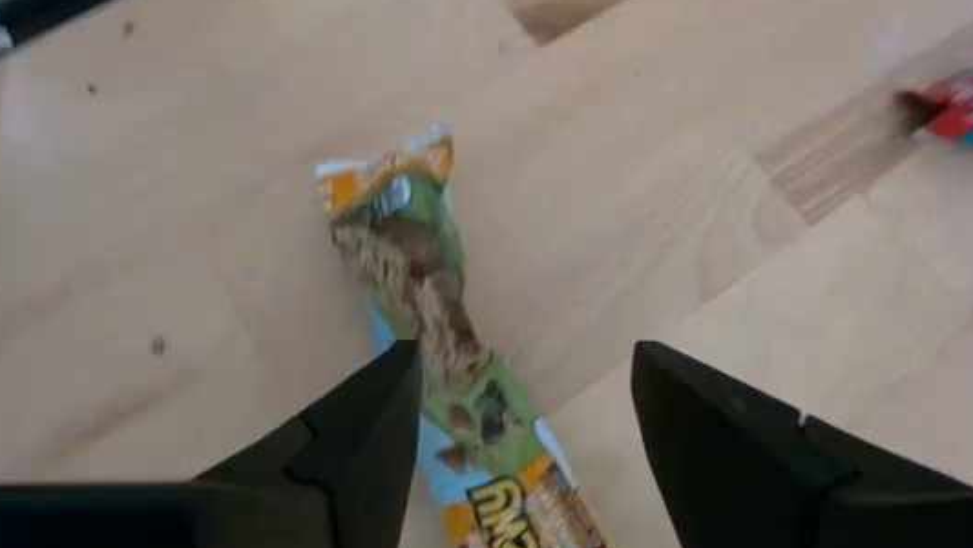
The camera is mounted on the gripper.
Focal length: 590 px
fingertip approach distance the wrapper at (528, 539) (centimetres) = 1
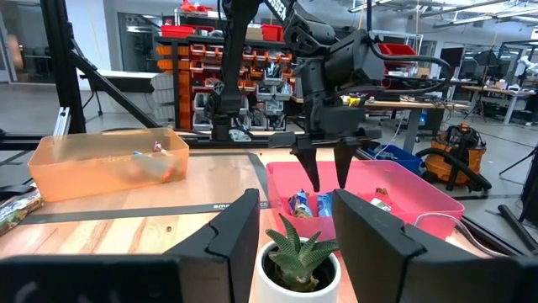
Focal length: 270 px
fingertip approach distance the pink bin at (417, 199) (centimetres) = 32
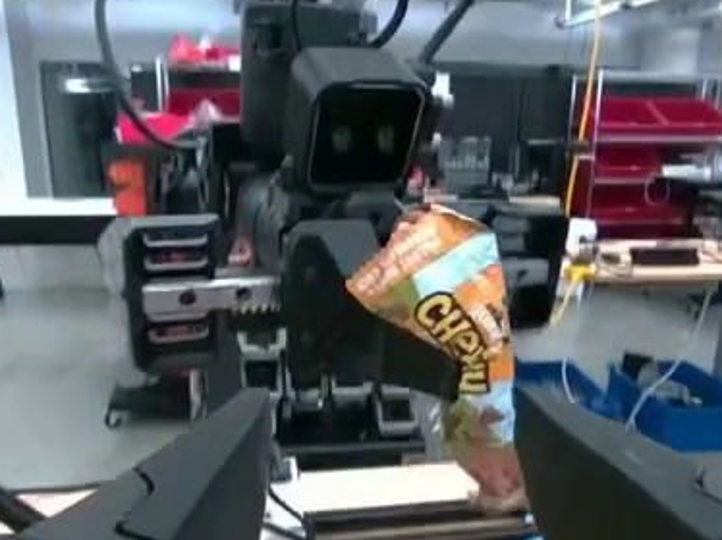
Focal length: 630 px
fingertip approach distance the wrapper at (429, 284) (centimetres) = 6
